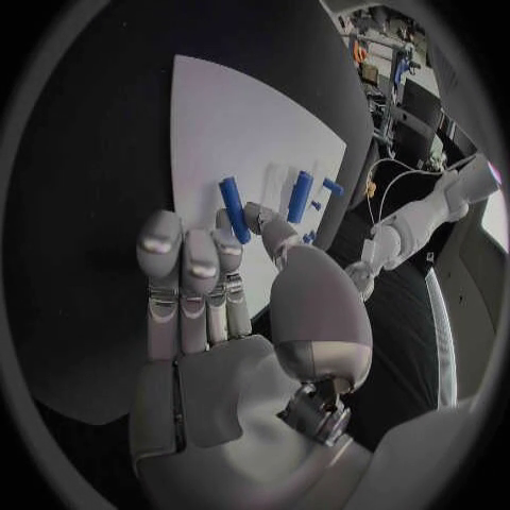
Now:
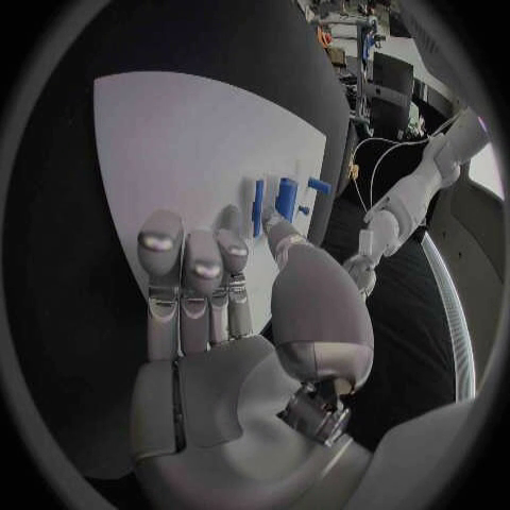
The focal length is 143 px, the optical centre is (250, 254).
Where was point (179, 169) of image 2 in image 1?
[224, 138]
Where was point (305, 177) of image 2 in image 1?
[321, 177]
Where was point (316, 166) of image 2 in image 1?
[333, 168]
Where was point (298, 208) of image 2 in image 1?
[310, 202]
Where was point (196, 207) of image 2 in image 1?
[230, 173]
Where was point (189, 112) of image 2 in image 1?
[238, 97]
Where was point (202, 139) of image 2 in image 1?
[244, 121]
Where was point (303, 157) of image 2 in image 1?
[321, 158]
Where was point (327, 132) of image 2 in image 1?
[348, 141]
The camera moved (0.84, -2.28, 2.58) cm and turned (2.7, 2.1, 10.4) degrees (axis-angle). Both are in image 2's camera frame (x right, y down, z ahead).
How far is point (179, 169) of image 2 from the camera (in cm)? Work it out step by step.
Match in image 1: (224, 138)
Lens distortion: too large to triangulate
Depth ≈ 8.5 cm
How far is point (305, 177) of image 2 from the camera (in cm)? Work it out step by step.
Match in image 1: (321, 177)
Lens distortion: too large to triangulate
Depth ≈ 23.8 cm
